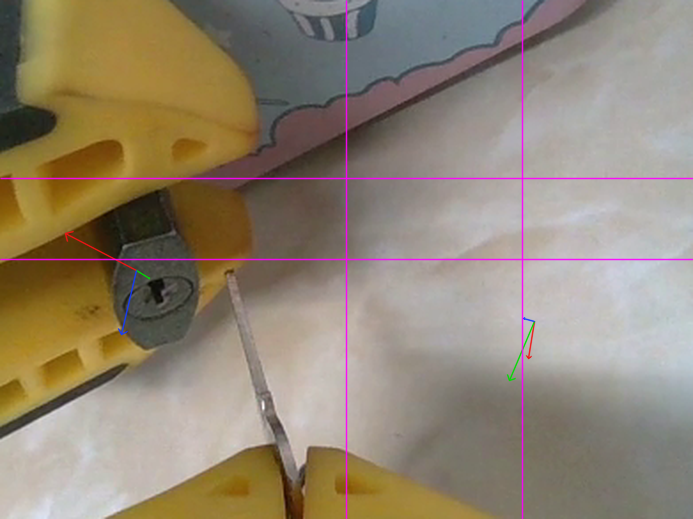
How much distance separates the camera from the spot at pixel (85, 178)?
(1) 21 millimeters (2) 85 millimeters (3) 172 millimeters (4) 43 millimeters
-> (2)
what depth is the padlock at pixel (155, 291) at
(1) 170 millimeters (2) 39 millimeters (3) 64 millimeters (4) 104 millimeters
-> (4)
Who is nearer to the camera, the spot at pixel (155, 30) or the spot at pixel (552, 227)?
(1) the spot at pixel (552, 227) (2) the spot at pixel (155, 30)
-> (2)
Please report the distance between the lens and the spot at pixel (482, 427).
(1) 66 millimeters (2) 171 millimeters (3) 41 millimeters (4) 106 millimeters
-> (4)
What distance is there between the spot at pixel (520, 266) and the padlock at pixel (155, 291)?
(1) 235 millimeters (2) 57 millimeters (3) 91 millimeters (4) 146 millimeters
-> (2)
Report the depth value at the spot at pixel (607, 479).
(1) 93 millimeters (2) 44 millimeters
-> (1)
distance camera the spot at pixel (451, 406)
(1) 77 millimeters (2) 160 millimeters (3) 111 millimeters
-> (3)
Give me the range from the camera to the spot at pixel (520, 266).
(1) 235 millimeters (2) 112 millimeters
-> (2)
